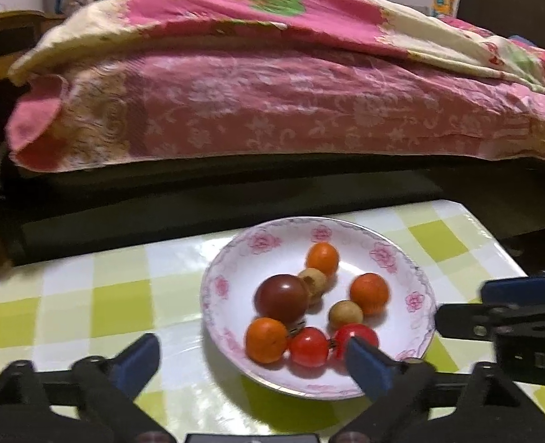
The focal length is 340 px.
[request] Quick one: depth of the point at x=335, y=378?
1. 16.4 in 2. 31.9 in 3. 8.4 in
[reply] 3
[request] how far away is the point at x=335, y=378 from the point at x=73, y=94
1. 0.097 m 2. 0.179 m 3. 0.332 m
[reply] 3
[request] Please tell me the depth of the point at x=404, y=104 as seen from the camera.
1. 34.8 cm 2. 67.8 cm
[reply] 1
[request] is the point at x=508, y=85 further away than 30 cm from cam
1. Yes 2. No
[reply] 1
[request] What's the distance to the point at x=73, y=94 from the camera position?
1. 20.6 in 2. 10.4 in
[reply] 2
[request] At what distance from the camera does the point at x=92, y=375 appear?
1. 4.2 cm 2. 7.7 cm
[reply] 2
